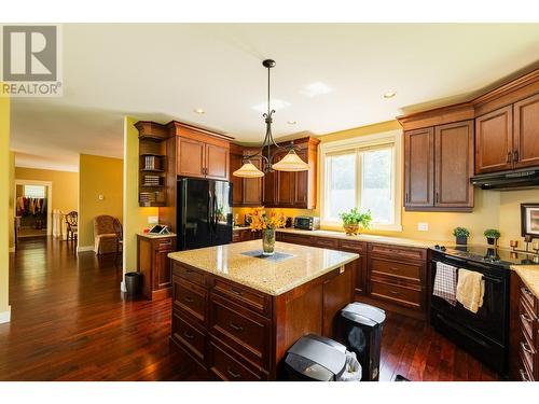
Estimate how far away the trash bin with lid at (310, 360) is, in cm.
134.9
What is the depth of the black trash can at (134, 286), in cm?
342.0
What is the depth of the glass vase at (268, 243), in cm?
224.4
